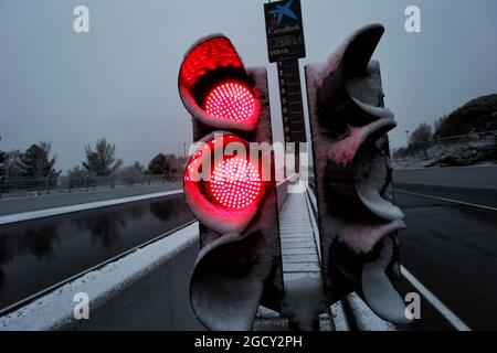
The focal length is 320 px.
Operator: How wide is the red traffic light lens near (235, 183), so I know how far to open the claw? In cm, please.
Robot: 19.5 cm
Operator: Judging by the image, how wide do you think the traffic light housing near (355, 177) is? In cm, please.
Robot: 26.1 cm
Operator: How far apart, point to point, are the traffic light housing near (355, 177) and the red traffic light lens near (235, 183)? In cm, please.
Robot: 43.3 cm
